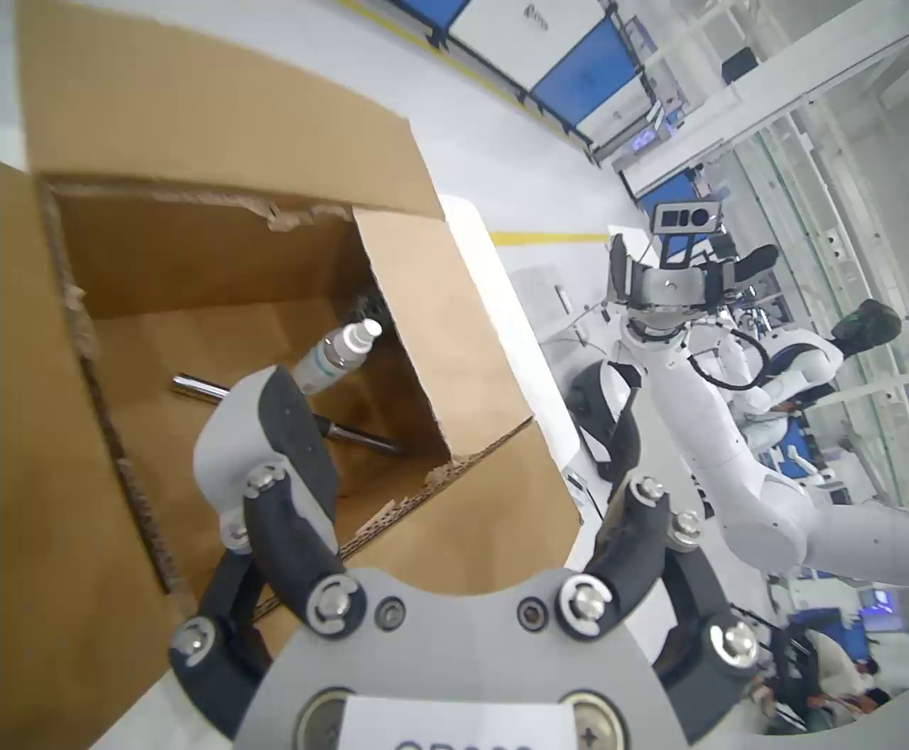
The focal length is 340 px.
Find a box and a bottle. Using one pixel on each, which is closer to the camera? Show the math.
Box: pixel (209, 202), depth ≈ 19.4 cm
Bottle: pixel (342, 350), depth ≈ 28.0 cm
Depths: 19.4 < 28.0
Closer to the camera: box
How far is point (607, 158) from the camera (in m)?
4.74
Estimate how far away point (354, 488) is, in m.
0.36
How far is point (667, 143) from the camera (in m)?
4.51
